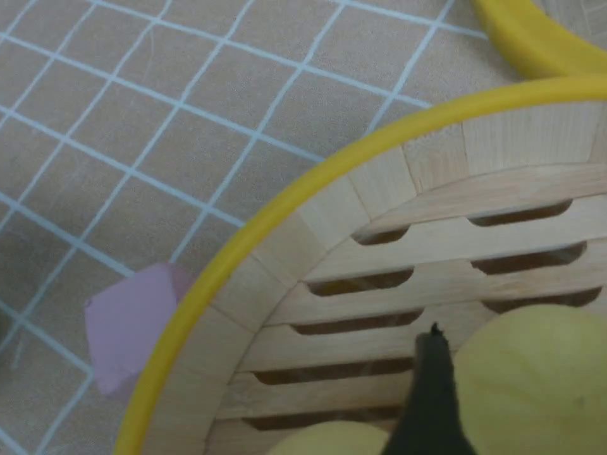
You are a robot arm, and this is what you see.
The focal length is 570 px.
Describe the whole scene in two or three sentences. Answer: A round, slatted wooden basket with a yellow rim holds pale yellow rounded objects, and a blurry dark gripper part is in front of it. A small pinkish-purple block sits beside it on a greyish-beige surface with a light blue grid. Part of another yellow-rimmed item is visible at the top right.
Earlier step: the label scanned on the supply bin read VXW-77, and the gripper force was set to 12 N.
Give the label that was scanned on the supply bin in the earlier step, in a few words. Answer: The label was VXW-77.
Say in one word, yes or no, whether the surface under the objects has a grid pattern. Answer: Yes
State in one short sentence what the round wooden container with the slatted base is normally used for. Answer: It is normally used for steaming food.
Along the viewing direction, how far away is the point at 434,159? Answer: 16.8 centimetres
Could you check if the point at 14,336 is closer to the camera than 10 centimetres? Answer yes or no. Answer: no
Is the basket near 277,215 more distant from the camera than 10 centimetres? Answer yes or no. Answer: yes
